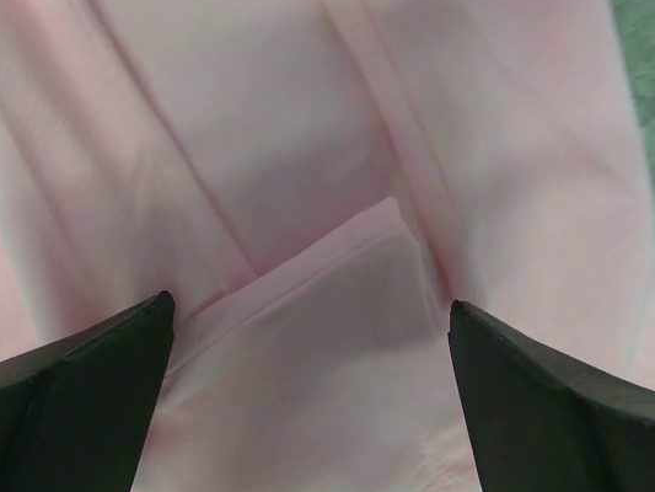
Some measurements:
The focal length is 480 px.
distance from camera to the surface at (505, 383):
0.10 meters.
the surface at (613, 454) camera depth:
0.06 meters.
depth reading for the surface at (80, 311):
0.15 meters.
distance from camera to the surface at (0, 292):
0.14 meters.
